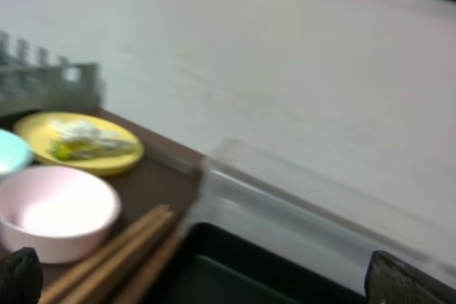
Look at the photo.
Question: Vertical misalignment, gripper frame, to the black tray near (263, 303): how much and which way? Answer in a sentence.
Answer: In the eye-in-hand camera, the up/down gap between the gripper's aim and the black tray is 218 mm down.

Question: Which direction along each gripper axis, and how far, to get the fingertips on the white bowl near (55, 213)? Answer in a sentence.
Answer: Using the gripper's own axes, the move from the fingertips to the white bowl near (55, 213) is 162 mm to the left, 139 mm down and 238 mm forward.

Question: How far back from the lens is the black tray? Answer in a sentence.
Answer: From the viewpoint of this photo, the black tray is 355 mm away.

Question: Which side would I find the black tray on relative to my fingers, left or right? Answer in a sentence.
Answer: In the photo, the black tray is found to the right of the gripper.

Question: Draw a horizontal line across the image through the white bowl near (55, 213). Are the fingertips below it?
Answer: Yes.

